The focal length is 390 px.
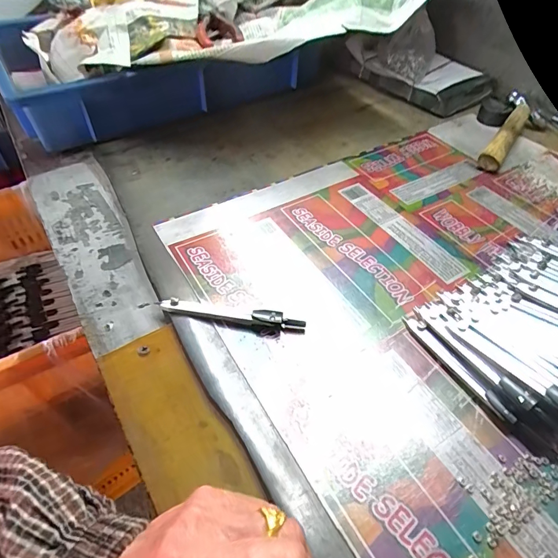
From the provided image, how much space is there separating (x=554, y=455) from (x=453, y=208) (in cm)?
24.3

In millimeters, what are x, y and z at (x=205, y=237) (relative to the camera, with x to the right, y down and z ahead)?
(-70, -40, 374)

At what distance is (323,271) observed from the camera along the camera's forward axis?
34.5 centimetres

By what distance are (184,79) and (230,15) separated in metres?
0.127

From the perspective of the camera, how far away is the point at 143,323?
0.308 meters

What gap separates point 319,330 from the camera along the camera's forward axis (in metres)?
0.301

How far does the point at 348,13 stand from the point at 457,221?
250 millimetres

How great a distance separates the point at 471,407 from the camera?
0.262m

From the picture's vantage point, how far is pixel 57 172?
45.2 centimetres

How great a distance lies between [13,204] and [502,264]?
68.7 cm

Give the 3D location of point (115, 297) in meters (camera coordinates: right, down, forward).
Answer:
(-0.135, 0.015, 0.325)

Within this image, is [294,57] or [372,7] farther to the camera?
[294,57]

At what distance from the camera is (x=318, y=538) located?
0.205m

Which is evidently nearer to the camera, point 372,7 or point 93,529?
point 93,529

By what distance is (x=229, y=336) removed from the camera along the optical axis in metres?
0.296

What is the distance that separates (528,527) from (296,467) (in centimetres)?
13.1

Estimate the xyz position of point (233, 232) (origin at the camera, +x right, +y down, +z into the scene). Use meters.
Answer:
(-0.044, -0.045, 0.381)

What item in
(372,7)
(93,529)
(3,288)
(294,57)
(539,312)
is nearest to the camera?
(93,529)

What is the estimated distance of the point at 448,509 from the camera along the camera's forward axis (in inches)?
8.67

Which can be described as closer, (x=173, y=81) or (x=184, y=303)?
(x=184, y=303)

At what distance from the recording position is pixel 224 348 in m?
0.288

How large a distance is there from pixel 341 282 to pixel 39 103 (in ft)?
1.253

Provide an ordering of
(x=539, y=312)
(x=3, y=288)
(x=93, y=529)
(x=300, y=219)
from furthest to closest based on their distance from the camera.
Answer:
1. (x=3, y=288)
2. (x=300, y=219)
3. (x=539, y=312)
4. (x=93, y=529)
